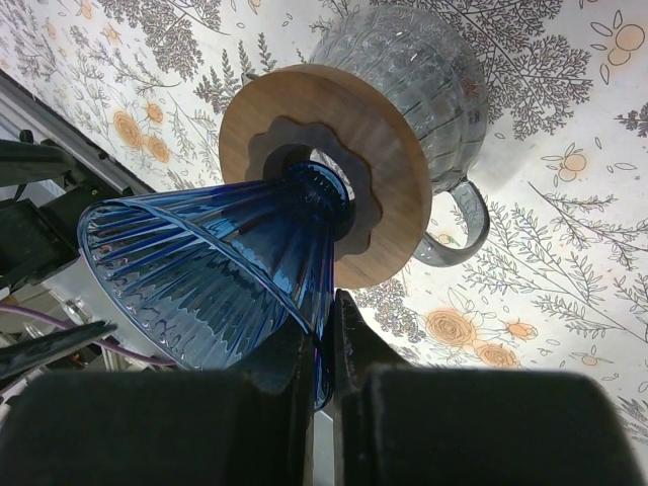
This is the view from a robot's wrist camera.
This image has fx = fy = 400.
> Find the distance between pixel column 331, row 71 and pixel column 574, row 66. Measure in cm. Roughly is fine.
13 cm
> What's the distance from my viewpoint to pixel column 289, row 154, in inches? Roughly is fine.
7 in
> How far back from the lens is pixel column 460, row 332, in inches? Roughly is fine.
13 in
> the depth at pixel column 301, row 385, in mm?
80 mm
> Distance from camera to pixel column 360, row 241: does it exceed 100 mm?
yes
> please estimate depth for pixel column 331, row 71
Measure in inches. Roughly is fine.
6 in
